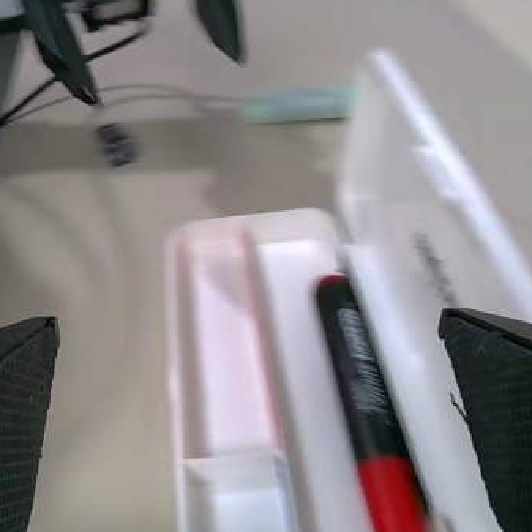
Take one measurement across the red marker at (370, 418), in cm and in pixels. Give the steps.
True size ≈ 1.8 cm
Edges: (348, 425), (395, 412)
Size in pixels = √((395 - 348)² + (425 - 412)²) = 49 px
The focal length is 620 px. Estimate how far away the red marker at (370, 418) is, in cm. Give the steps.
Distance from the camera = focal length × true size / size in pixels = 620 × 1.8 / 49 = 22.8 cm
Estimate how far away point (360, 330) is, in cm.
25.7
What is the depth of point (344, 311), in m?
0.264
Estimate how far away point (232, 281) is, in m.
0.301
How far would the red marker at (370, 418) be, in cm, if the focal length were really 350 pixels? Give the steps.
Distance from the camera = focal length × true size / size in pixels = 350 × 1.8 / 49 = 12.9 cm
